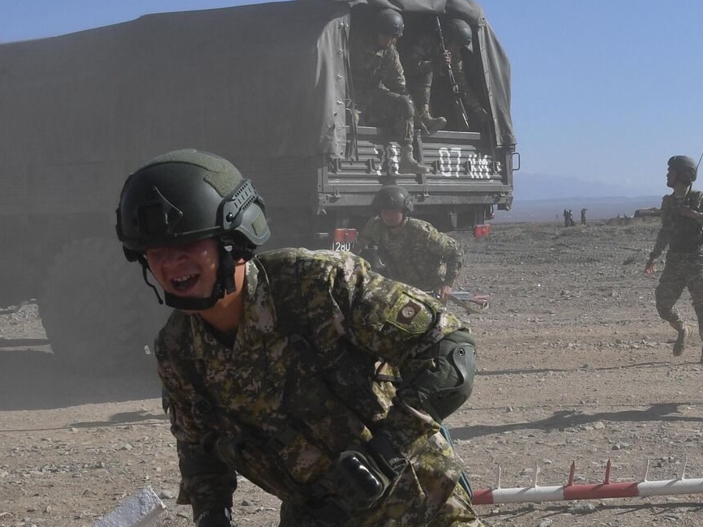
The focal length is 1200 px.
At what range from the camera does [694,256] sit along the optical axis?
9945 millimetres

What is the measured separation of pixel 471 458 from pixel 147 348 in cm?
374

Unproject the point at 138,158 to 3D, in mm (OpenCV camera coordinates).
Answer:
(-1612, -801, 9373)

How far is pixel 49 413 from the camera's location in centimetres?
874

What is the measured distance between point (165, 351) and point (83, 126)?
7.41 metres

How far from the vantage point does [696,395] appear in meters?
8.14

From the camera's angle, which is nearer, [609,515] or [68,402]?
[609,515]

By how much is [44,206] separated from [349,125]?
113 inches

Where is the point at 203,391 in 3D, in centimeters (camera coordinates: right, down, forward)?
(-31, 27, 261)

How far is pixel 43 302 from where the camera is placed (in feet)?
33.5

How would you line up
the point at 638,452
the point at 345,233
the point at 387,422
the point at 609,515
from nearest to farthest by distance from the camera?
1. the point at 387,422
2. the point at 609,515
3. the point at 638,452
4. the point at 345,233

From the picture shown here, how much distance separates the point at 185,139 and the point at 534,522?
4859 millimetres

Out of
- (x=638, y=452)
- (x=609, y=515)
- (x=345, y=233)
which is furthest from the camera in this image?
(x=345, y=233)

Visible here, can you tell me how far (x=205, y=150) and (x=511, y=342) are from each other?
3470 mm

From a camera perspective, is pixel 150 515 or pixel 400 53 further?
pixel 400 53

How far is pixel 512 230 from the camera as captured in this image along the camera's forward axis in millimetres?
36587

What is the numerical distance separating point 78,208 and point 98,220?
201 mm

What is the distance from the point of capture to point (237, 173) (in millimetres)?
2553

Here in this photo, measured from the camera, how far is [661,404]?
7.89m

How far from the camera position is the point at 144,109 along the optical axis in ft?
30.7

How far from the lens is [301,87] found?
8.57 meters

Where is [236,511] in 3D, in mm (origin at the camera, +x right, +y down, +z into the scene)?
(-523, 1138, 5598)

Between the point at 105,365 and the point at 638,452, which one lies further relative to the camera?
the point at 105,365
